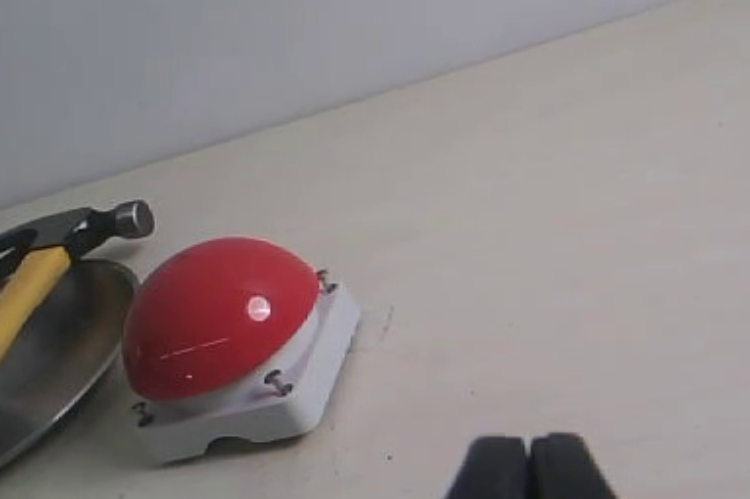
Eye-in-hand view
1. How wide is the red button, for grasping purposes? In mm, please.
89
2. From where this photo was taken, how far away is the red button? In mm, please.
420
